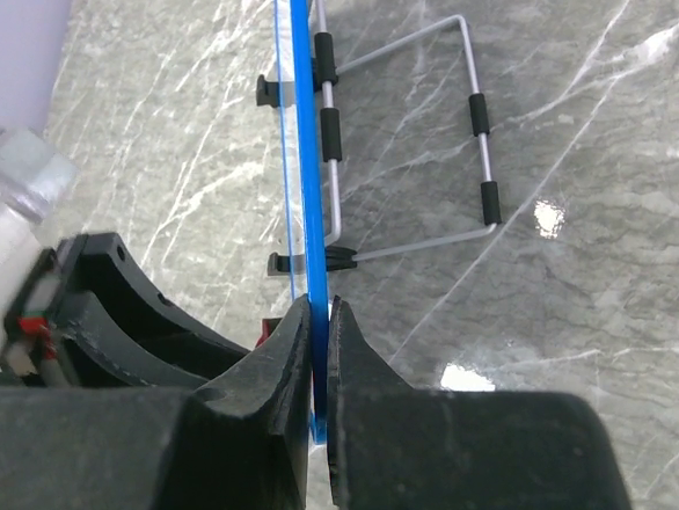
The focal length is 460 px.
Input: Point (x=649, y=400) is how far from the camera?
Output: 23.2 centimetres
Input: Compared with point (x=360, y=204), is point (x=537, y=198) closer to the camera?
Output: yes
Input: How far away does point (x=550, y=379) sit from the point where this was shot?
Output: 25.9 centimetres
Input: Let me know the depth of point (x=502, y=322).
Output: 27.7 centimetres
